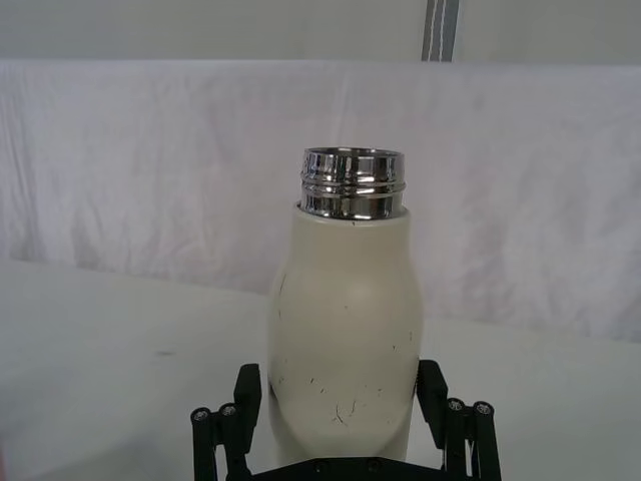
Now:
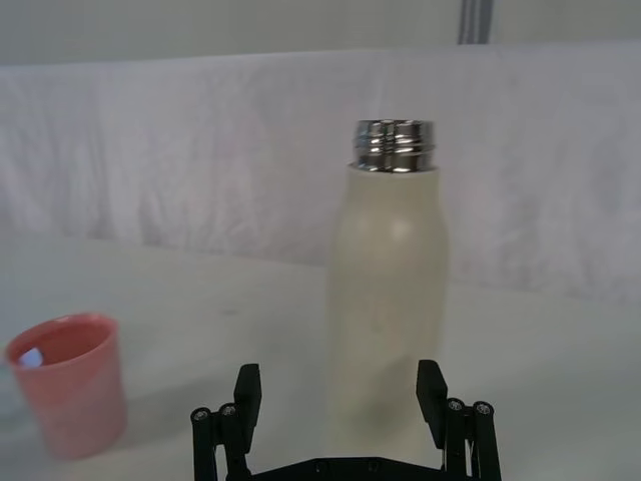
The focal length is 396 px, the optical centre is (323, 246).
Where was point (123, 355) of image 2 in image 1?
[27, 413]
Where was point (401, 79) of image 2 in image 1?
[362, 96]
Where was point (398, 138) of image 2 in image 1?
[357, 176]
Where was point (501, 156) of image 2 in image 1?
[465, 181]
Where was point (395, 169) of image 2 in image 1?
[354, 216]
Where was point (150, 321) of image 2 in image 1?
[69, 365]
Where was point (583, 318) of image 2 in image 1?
[550, 354]
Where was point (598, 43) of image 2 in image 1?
[561, 70]
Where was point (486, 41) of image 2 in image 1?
[448, 62]
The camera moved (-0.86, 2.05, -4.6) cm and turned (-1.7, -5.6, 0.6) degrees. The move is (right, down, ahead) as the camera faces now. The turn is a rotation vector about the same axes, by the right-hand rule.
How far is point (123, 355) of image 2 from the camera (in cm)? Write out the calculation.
Same point in image 1: (27, 413)
Lens distortion: small
Corrected for the turn = (27, 413) rotated by (1.7, 5.6, -0.6) degrees = (88, 392)
Parallax in y = 392 - 355 = 37 px
Pixels from centre = 392 - 246 = 146 px
Depth = (focal length * move down - pixels from centre * move ahead) / parallax = (396 * 2.05 - 146 * (-4.6)) / 37 = (811.8 - (-671.6)) / 37 = 1483.4 / 37 = 40.1 cm
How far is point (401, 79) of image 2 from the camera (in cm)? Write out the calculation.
Same point in image 1: (362, 96)
Lens distortion: small
Corrected for the turn = (362, 96) rotated by (1.7, 5.6, -0.6) degrees = (401, 79)
Parallax in x = 401 - 401 = 0 px, too small to triangulate
Depth ≈ 54.4 cm
